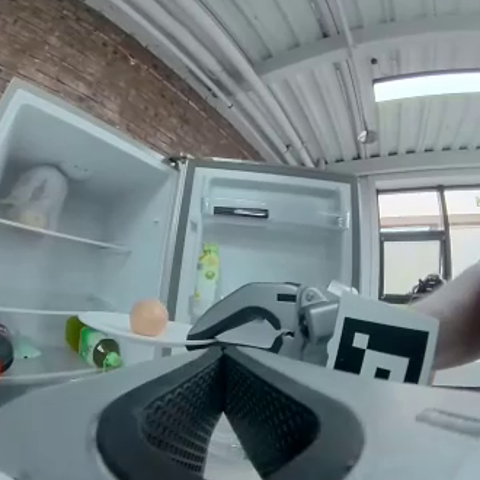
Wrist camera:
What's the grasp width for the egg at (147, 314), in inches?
The egg at (147, 314): about 1.5 in.
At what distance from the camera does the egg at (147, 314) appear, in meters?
Maybe 0.205 m.
